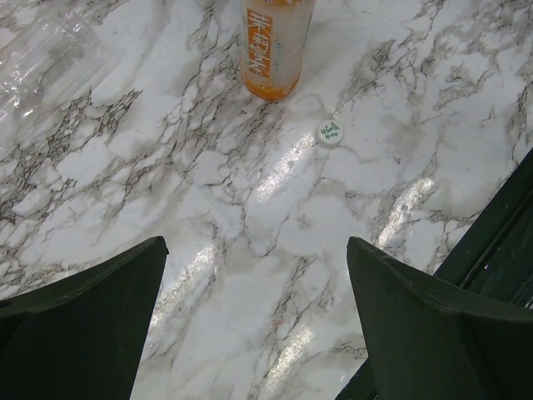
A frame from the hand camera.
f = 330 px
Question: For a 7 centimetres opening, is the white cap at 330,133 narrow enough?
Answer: Yep.

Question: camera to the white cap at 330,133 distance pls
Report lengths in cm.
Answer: The camera is 35.9 centimetres from the white cap at 330,133.

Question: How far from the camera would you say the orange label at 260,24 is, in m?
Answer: Estimated at 0.250 metres.

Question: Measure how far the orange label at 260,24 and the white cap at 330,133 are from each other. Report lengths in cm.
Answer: Roughly 14.5 centimetres.

